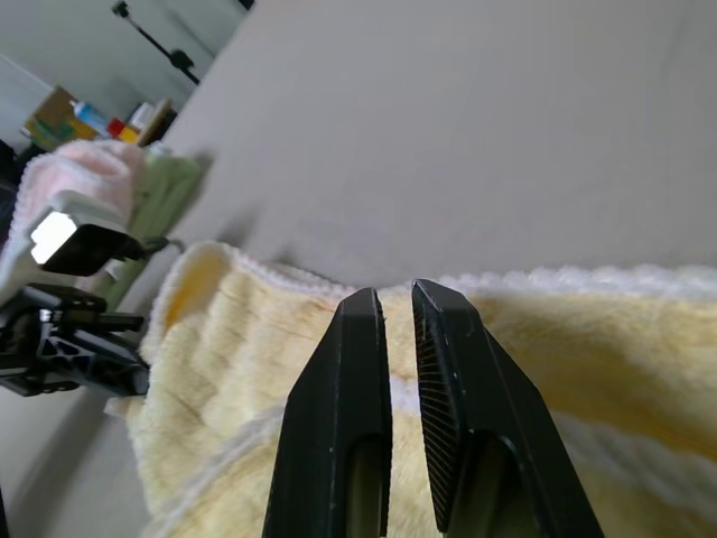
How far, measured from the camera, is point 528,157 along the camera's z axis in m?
0.154

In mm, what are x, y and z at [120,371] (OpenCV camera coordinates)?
(-129, 53, 236)

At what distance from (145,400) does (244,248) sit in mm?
102

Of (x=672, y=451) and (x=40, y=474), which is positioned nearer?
(x=672, y=451)

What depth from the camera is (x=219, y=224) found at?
0.327 metres

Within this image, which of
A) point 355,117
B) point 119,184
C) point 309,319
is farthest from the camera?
point 119,184

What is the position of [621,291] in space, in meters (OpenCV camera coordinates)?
(0.060, 0.004, 0.102)

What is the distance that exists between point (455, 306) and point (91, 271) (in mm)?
272

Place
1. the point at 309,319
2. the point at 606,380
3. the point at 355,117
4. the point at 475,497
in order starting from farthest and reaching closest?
the point at 355,117 → the point at 309,319 → the point at 606,380 → the point at 475,497

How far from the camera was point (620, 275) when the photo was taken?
0.106 metres

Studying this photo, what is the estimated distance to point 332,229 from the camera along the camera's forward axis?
21.7 cm

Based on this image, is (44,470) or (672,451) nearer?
(672,451)

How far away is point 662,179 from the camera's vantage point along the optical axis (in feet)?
0.382

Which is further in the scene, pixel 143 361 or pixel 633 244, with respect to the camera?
pixel 143 361

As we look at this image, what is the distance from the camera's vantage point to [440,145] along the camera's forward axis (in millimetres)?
193

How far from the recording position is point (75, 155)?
15.75 inches

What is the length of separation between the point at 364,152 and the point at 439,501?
0.192 metres

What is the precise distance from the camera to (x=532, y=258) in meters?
0.129

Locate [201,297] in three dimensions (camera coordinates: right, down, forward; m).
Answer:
(-0.081, 0.013, 0.226)

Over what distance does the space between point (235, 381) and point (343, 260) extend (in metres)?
0.069

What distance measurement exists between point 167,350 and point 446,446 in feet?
0.596

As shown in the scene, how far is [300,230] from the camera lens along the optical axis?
23.8 centimetres

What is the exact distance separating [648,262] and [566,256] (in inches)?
0.80
